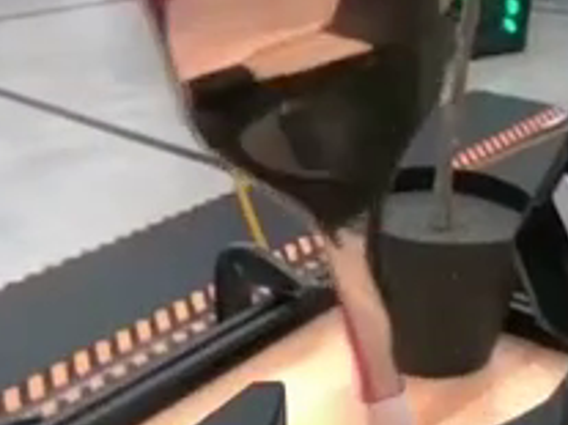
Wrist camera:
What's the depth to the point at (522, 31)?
Close to 197.5 in.
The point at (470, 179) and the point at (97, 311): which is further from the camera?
The farther one is the point at (97, 311).
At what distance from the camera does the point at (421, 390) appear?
It's roughly 20.3 in from the lens.
